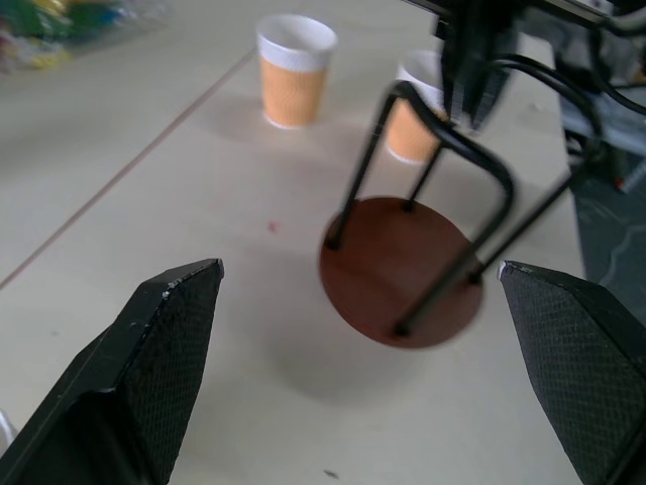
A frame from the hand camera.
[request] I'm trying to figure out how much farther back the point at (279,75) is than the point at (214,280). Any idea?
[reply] about 9.8 inches
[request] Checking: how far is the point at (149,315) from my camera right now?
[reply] about 2.6 inches
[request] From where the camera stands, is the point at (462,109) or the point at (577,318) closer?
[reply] the point at (577,318)
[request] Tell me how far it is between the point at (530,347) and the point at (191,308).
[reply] about 2.9 inches
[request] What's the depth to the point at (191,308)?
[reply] about 3.2 inches
